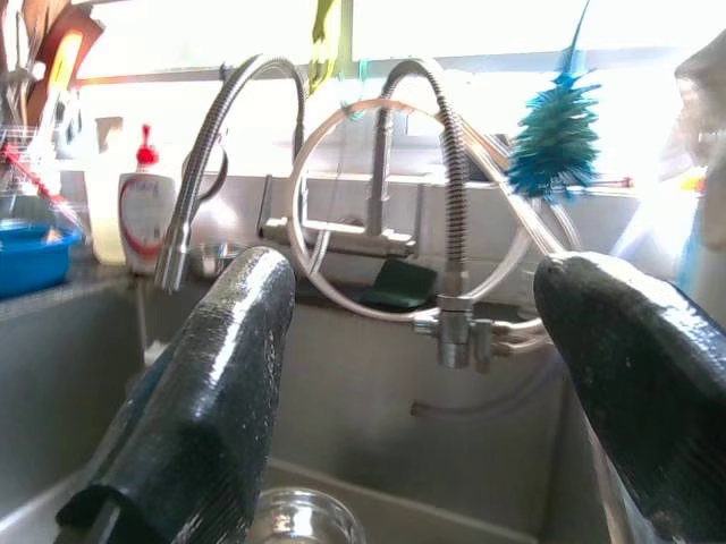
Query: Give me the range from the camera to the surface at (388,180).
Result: 48.7 cm
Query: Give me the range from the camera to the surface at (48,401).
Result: 50.3 cm
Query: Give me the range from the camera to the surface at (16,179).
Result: 63.5 cm
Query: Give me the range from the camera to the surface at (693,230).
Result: 32.8 cm
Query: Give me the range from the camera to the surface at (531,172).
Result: 30.9 cm
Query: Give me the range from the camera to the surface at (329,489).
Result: 53.0 cm
